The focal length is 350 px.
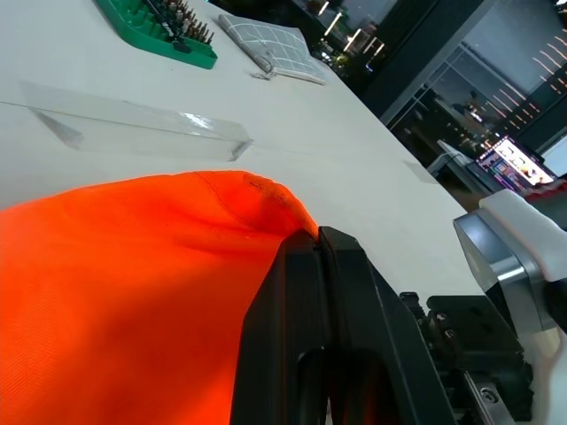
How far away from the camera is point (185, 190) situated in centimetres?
11.9

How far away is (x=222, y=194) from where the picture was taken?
117mm

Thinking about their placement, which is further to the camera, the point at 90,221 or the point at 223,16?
the point at 223,16

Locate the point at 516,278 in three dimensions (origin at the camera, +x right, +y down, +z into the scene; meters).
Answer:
(0.076, 0.021, 0.112)

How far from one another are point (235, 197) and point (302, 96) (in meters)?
0.453

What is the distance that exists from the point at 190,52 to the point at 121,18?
0.069 meters

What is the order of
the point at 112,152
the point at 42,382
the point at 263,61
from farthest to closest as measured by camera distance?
the point at 263,61, the point at 112,152, the point at 42,382

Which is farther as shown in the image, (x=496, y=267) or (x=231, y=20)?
(x=231, y=20)

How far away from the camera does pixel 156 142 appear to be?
0.796ft

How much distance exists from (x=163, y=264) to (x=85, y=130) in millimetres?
138

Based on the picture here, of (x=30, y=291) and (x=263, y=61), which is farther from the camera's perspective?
(x=263, y=61)

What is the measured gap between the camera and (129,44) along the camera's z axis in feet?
1.062

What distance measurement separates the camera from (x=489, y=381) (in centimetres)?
13.4

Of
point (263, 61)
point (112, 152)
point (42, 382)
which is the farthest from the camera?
point (263, 61)

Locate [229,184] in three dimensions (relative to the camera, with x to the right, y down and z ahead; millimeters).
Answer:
(-18, -10, 117)

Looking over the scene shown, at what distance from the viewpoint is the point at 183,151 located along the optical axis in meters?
0.254

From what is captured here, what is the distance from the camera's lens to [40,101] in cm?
20.4

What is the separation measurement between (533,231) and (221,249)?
0.104 metres

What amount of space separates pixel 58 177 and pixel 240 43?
0.422m

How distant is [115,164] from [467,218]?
186mm

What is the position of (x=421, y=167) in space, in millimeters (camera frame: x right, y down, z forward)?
(271, -90, 680)

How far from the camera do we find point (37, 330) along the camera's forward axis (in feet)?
0.355

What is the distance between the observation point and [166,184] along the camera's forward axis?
0.119 metres
